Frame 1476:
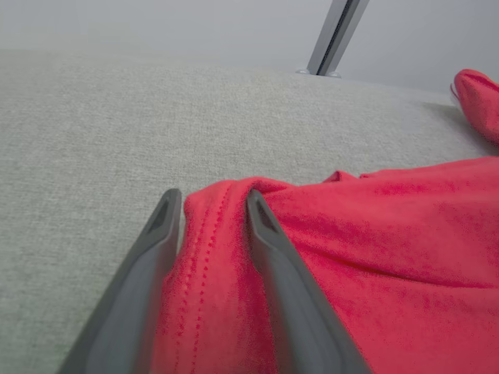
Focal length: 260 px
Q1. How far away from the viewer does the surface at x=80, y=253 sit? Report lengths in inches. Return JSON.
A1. {"estimate_in": 4.5}

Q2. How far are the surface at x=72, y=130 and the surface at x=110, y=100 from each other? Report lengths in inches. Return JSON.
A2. {"estimate_in": 1.8}

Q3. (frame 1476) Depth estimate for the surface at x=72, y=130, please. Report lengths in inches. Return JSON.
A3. {"estimate_in": 6.6}

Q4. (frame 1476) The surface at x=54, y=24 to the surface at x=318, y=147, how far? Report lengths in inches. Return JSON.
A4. {"estimate_in": 23.0}

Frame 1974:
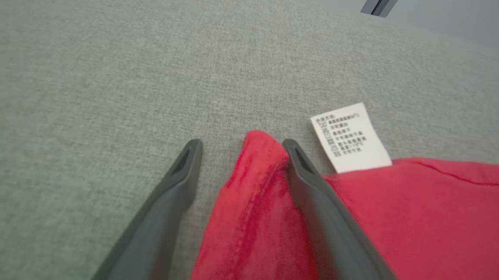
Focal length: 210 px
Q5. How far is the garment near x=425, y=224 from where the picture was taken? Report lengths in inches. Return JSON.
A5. {"estimate_in": 3.5}

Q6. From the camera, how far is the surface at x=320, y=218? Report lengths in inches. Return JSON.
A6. {"estimate_in": 2.7}

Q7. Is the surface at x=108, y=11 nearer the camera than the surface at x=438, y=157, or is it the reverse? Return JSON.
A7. {"estimate": "surface at x=438, y=157"}

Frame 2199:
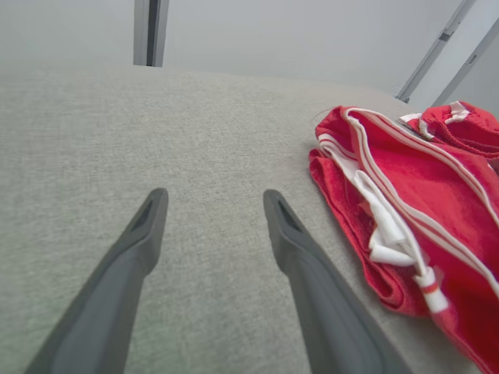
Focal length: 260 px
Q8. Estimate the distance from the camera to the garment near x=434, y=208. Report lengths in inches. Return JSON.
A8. {"estimate_in": 6.9}

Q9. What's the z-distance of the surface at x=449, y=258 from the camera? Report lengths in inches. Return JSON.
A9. {"estimate_in": 5.7}

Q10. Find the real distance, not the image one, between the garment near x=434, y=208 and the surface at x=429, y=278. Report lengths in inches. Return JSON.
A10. {"estimate_in": 2.1}

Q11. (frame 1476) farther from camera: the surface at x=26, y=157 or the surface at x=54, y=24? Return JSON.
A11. {"estimate": "surface at x=54, y=24"}

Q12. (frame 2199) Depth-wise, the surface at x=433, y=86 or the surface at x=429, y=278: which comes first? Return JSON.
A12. {"estimate": "surface at x=429, y=278"}

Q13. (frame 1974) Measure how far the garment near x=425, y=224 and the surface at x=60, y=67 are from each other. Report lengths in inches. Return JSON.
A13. {"estimate_in": 8.0}

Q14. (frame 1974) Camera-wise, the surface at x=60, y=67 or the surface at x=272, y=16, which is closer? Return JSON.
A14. {"estimate": "surface at x=60, y=67"}

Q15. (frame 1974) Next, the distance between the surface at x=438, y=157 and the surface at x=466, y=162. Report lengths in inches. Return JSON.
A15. {"estimate_in": 0.5}

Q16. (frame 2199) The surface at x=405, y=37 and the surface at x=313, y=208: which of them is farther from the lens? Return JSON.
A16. {"estimate": "surface at x=405, y=37"}

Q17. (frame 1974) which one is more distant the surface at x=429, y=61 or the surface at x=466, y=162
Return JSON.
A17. {"estimate": "surface at x=429, y=61"}

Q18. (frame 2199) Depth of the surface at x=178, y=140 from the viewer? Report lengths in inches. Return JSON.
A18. {"estimate_in": 7.6}

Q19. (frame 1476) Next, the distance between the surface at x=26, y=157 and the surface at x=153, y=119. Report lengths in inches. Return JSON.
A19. {"estimate_in": 3.5}

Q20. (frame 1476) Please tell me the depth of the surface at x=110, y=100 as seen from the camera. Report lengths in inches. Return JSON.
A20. {"estimate_in": 7.8}

